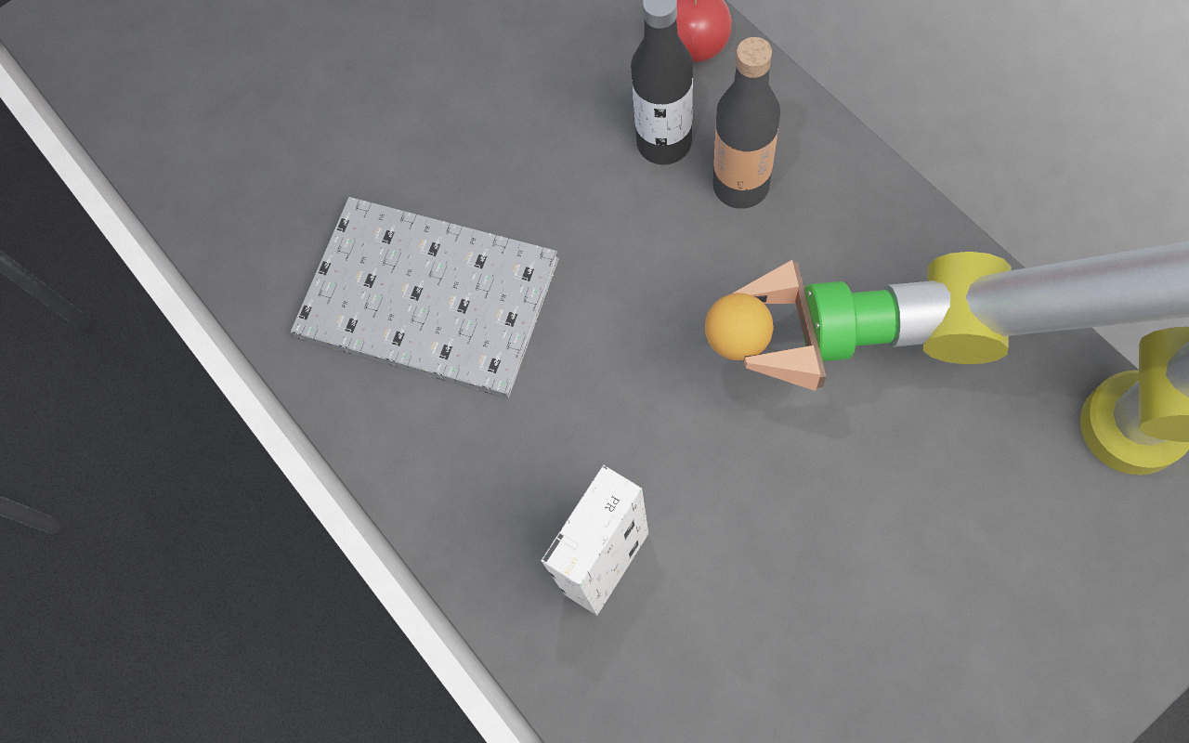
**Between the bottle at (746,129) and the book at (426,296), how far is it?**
about 14.3 inches

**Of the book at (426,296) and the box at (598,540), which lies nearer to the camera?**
the box

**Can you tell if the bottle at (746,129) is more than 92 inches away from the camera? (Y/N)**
N

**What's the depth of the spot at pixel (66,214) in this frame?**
about 83.8 inches

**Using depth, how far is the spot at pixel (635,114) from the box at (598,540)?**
about 18.7 inches

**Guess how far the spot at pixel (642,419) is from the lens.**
about 43.1 inches

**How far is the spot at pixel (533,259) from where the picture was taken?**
about 45.0 inches

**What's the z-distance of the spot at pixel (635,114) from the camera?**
about 44.6 inches

